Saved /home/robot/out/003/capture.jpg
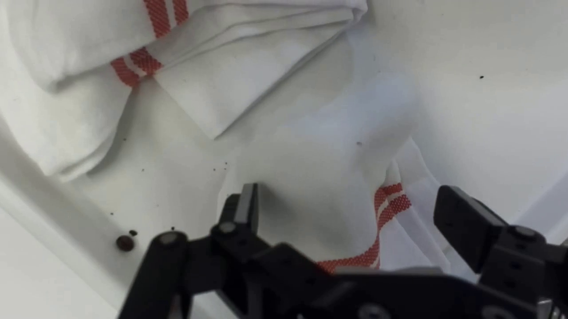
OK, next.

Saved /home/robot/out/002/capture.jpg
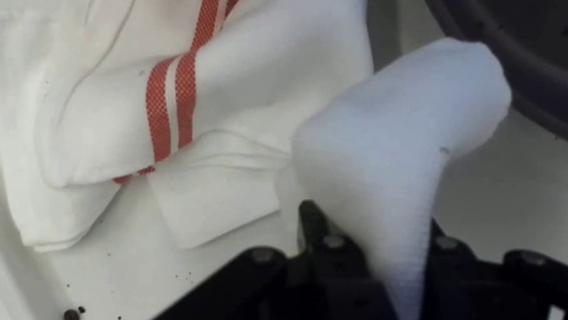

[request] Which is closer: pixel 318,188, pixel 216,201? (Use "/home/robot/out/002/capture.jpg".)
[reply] pixel 318,188
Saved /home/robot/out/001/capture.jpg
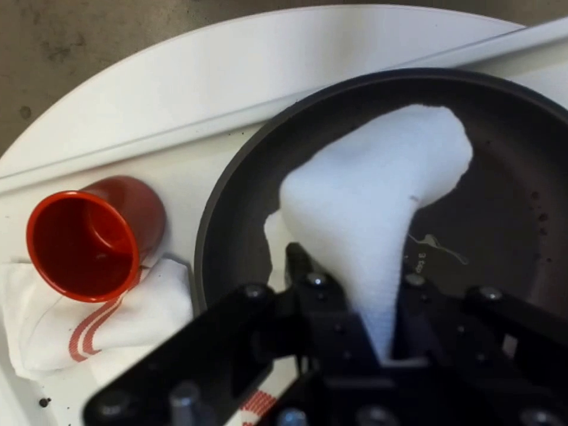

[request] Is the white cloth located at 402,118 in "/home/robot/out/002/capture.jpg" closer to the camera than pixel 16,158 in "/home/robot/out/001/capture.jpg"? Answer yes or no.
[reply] yes
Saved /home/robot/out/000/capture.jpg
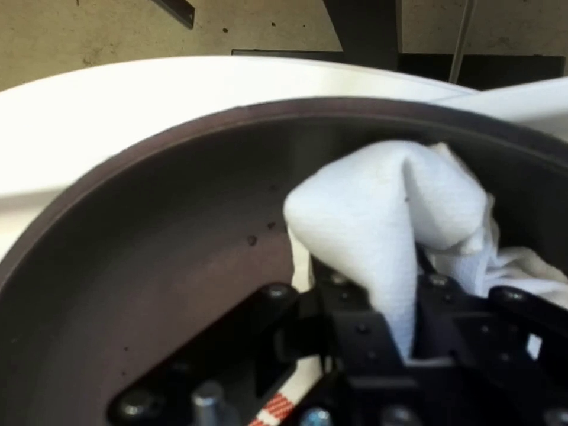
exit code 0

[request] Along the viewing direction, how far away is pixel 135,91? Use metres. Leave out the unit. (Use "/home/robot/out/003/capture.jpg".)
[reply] 0.194
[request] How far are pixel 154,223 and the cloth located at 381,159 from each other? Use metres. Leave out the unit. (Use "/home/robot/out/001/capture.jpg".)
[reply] 0.268
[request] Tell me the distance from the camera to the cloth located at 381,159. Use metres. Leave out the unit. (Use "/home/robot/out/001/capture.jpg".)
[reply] 0.141
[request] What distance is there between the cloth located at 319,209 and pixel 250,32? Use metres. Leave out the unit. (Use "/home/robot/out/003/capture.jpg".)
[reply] 0.106
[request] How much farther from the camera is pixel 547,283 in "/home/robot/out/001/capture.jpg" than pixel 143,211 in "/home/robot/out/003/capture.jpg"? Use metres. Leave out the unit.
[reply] 0.158
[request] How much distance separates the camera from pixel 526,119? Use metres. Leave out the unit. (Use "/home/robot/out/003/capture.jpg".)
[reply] 0.233
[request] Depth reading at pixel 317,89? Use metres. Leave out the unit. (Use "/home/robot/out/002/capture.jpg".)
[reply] 0.253
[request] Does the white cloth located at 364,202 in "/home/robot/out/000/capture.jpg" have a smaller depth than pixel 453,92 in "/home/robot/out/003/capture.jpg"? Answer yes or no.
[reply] yes
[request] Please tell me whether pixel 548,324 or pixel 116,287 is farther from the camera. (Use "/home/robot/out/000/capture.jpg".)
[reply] pixel 116,287
